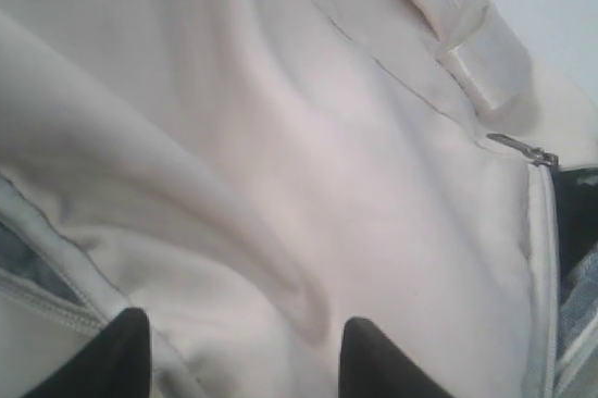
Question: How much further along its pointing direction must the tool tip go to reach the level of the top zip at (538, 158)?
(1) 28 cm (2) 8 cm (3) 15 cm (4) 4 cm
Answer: 3

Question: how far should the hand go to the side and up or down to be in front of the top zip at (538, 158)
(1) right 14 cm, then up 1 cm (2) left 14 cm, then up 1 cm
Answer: 1

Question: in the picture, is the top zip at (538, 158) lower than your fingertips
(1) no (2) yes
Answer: 1

